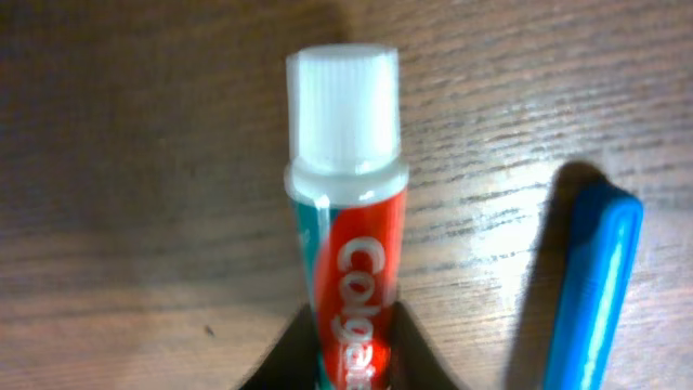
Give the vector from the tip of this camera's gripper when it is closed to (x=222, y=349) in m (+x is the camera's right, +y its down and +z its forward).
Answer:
(-0.038, 0.014, 0.015)

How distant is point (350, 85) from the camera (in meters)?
0.062

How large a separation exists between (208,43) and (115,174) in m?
0.040

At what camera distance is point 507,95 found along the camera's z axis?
7.4 centimetres

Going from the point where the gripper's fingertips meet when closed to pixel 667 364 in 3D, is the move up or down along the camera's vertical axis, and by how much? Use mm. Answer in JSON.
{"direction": "down", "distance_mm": 18}

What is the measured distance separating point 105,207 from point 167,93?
3.6cm

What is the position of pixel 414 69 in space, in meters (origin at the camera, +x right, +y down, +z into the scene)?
(0.015, -0.025, 0.072)

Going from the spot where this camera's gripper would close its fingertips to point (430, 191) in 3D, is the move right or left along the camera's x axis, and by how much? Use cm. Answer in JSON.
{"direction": "right", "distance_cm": 2.1}

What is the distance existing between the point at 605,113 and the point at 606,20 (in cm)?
1.9

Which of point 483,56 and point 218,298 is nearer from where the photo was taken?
point 483,56

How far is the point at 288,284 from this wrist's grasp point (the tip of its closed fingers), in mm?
18

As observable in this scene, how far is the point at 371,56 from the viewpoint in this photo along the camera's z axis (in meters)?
0.062

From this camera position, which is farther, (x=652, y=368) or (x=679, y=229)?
(x=652, y=368)

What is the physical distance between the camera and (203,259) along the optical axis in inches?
3.74

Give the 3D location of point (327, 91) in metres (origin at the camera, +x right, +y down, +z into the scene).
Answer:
(-0.003, -0.018, 0.062)

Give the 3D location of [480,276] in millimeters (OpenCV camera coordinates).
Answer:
(37, 22, 95)

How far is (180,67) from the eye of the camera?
0.073m

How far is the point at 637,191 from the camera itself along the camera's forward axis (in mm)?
82

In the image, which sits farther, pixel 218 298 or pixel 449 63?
pixel 218 298

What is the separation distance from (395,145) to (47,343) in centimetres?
12.7

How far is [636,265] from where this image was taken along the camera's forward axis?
92mm

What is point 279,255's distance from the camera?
93 millimetres

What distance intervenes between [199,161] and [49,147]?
36 millimetres

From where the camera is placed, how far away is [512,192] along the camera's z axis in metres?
0.083

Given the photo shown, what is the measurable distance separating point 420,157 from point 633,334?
8.7 cm
